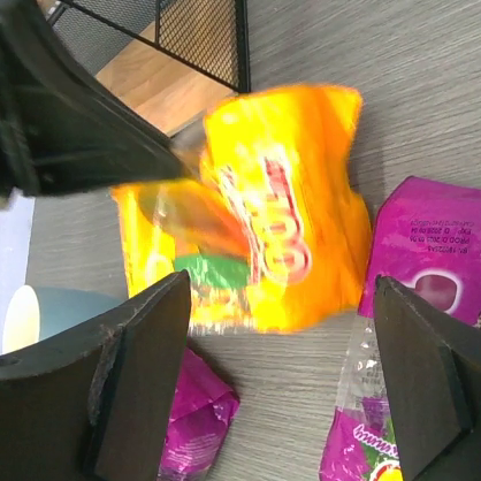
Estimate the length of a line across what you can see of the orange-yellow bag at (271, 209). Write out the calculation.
True span ~ 14.8 cm
Edges: (121, 220), (363, 203)
Span in pixels = sqrt((363 - 121)**2 + (220 - 203)**2) = 243 px
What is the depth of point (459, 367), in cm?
7.8
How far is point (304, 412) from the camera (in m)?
0.30
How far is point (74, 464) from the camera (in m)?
0.07
